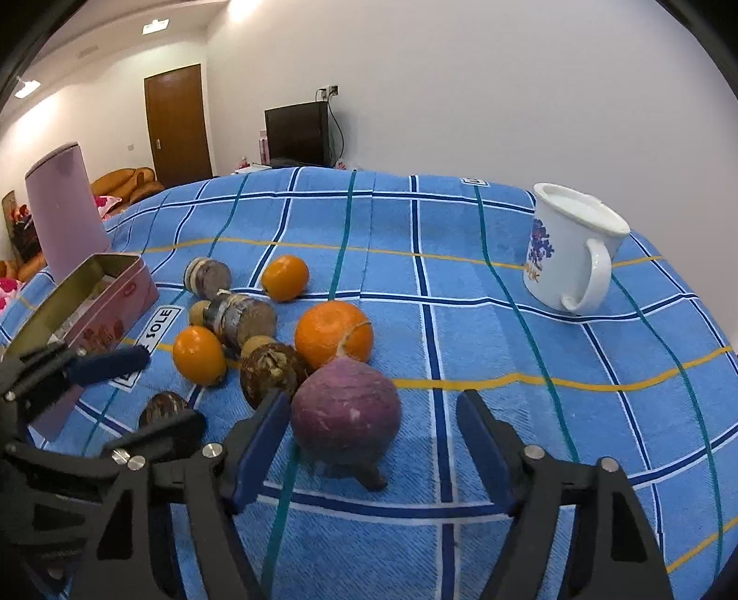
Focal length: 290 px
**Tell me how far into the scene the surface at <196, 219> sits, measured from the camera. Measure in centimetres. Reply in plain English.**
The range from the camera to the surface at <196, 219> is 32.4 centimeters.

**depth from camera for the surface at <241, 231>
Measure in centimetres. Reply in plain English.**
The depth at the surface at <241, 231> is 31.3 centimeters.

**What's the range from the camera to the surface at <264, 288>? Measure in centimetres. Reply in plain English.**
The surface at <264, 288> is at a depth of 22.0 centimeters.

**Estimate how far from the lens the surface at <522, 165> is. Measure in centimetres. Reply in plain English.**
From the viewpoint of this photo, the surface at <522, 165> is 95.5 centimeters away.

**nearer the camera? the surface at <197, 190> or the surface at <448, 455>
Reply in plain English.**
In the depth comparison of the surface at <197, 190> and the surface at <448, 455>, the closer one is the surface at <448, 455>.

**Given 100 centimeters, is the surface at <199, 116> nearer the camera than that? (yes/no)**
no

